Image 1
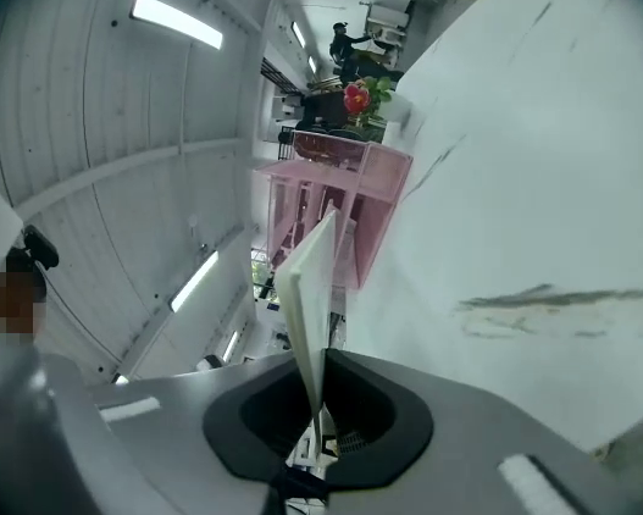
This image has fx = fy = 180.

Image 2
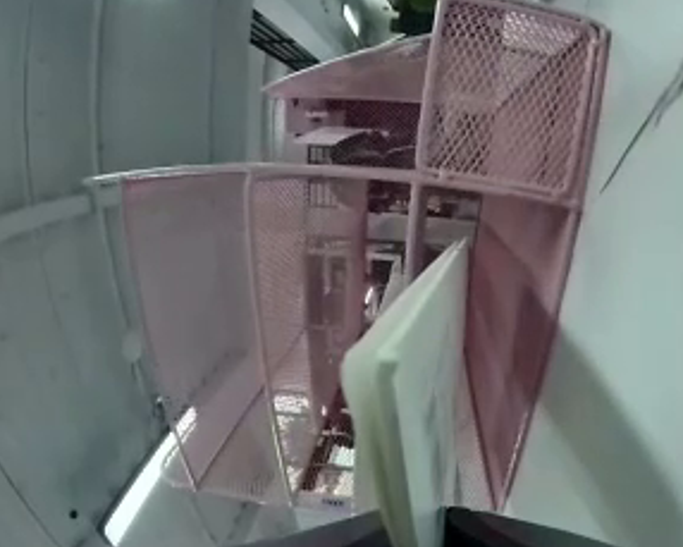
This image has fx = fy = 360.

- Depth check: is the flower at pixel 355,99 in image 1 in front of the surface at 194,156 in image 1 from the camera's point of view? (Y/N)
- Y
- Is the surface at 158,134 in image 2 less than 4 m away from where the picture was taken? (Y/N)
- Y
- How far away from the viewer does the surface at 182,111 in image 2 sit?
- Maybe 3.06 m.
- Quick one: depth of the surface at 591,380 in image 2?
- 0.13 m, roughly.
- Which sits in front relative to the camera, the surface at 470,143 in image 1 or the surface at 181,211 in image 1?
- The surface at 470,143 in image 1.
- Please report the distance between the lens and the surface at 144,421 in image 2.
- It's 2.74 m away.
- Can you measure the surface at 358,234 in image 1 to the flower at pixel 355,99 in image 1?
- roughly 0.39 m
